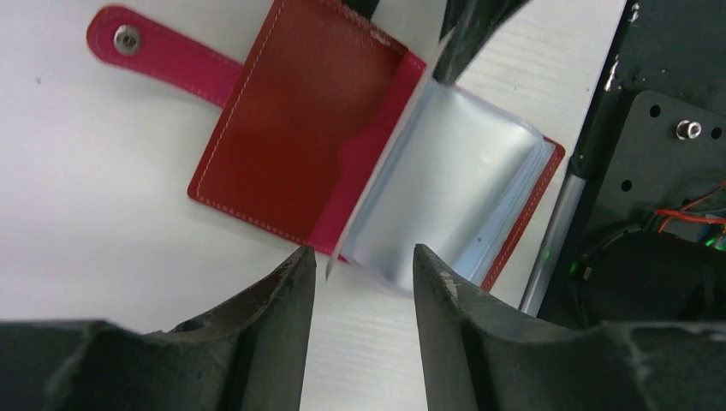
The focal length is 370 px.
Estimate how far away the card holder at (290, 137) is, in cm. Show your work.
Physical size ≈ 6.9 cm
Edge pixels: (235, 85), (380, 154)
Apparent size = sqrt((380 - 235)^2 + (154 - 85)^2) = 161 px
Distance = focal length * physical size / apparent size = 370 * 6.9 / 161 = 15.9 cm
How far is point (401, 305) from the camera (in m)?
0.20
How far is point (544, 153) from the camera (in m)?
0.19
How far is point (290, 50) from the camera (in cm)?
15.4
